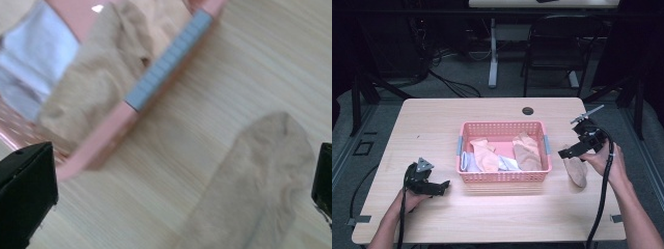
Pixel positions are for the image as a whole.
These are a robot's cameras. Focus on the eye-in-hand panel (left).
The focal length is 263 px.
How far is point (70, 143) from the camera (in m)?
0.20
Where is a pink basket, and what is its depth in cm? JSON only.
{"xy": [104, 139], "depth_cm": 15.8}
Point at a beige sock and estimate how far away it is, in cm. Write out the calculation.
Position in the image: (245, 198)
Edges: (208, 185), (286, 232)
Apparent size = √((286 - 208)² + (232 - 185)²) = 91 px
True size ≈ 7.5 cm
Distance from the camera = focal length · true size / apparent size = 263 · 7.5 / 91 = 21.7 cm
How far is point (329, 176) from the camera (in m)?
0.08
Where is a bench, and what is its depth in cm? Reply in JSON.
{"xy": [329, 62], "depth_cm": 24.5}
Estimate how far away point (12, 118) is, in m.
0.20
